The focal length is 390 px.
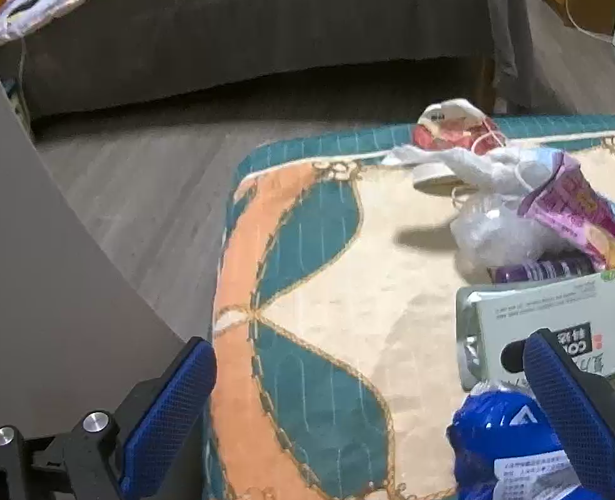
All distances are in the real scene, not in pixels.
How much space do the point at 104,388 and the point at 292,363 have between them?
0.422 ft

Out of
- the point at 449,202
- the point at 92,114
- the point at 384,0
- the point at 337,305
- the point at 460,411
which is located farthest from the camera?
the point at 92,114

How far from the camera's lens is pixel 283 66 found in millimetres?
828

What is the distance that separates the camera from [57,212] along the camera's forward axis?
0.177 m

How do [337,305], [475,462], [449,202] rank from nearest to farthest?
1. [475,462]
2. [337,305]
3. [449,202]

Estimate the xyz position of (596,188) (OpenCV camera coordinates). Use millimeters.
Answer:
(284, -60, 300)

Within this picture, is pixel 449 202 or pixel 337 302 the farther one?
pixel 449 202

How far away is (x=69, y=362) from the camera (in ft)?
0.577

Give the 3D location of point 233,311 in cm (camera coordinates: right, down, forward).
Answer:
(-5.8, 4.7, 29.2)

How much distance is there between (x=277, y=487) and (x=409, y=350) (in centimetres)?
12.6

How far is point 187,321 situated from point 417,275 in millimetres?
412

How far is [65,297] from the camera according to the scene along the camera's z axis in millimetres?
182

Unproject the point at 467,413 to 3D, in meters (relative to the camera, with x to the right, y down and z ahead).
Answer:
(0.081, 0.088, 0.178)

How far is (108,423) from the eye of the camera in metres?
0.074

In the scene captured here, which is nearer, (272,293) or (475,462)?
(475,462)

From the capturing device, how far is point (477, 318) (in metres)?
0.209

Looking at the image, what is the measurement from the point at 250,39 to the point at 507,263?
31.04 inches

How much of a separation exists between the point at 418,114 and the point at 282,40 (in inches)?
14.00

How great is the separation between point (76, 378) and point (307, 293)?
0.178 m

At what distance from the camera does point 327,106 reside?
0.891 metres

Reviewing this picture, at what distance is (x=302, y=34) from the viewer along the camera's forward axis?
2.474 ft

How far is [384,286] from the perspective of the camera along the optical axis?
0.286 meters

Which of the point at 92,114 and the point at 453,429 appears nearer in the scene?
the point at 453,429
